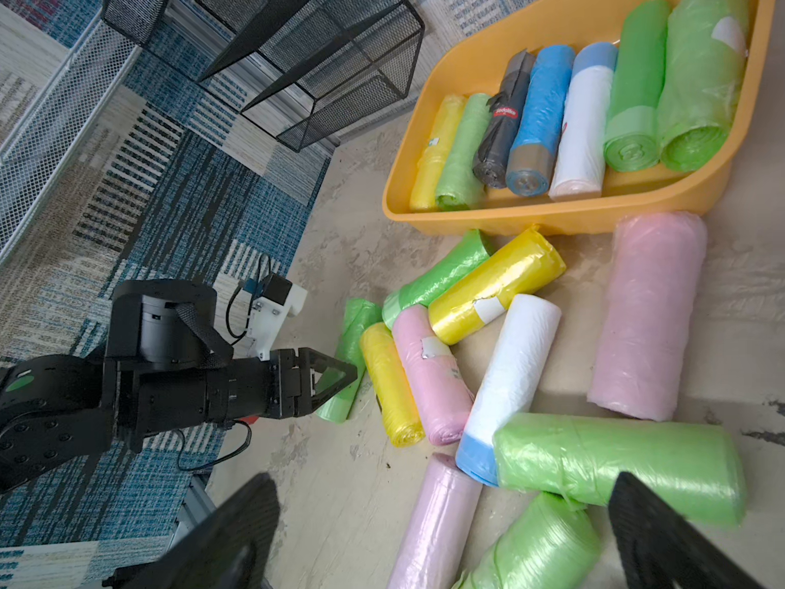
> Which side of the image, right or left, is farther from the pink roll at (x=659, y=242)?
Left
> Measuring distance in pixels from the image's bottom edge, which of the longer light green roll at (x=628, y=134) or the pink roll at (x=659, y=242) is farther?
The longer light green roll
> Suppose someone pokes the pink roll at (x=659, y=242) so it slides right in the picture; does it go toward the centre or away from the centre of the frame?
Away from the centre
